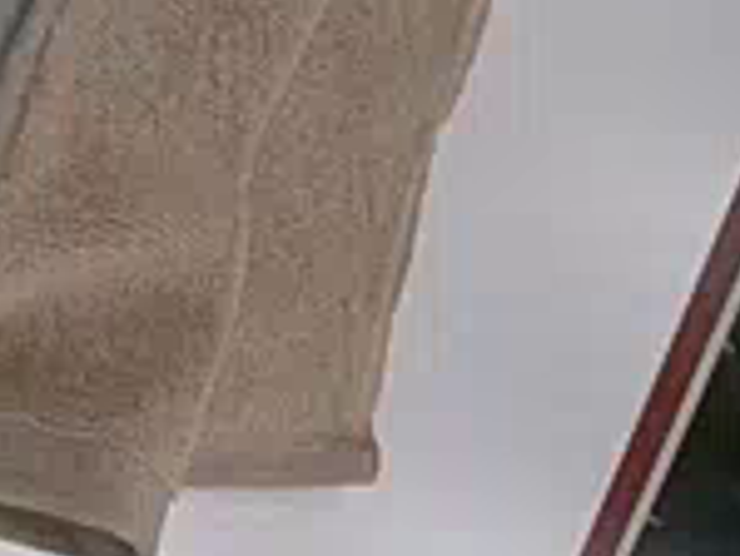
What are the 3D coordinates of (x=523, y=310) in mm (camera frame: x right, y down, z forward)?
(63, 14, 460)

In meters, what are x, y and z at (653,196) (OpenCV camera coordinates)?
(0.130, -0.038, 0.519)

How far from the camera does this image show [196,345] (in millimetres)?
289

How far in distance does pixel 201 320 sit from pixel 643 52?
10.59 inches

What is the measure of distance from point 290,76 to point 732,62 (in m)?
0.301

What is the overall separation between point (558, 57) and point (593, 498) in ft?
0.786

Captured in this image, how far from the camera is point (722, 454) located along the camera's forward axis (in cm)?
338.4

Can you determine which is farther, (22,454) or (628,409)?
(628,409)

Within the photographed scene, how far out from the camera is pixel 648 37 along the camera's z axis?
47.9 cm

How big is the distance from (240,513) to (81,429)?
105 mm

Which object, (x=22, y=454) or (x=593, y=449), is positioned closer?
(x=22, y=454)

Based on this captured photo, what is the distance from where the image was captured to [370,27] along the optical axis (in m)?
0.348

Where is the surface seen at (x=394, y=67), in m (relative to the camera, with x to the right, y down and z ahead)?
(0.007, -0.069, 0.359)

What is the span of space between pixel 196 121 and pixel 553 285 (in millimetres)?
226

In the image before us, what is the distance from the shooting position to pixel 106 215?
27.1 cm

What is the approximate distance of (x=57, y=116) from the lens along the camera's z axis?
26.0 centimetres

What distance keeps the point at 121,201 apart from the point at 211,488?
0.363ft

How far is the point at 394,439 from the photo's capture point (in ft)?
1.353

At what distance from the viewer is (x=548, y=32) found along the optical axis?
42.0 cm

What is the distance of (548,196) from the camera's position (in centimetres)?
45.1
